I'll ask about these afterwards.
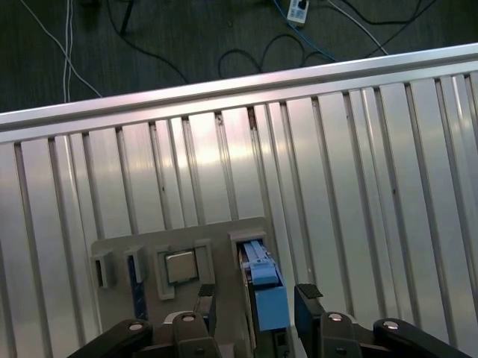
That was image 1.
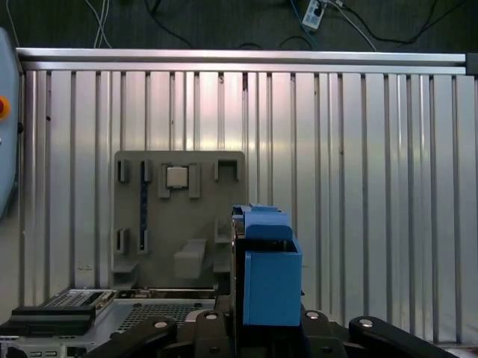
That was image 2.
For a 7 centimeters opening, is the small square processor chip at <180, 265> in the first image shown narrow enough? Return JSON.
{"answer": true}
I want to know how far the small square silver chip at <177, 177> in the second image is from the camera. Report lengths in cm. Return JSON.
{"answer_cm": 46.5}
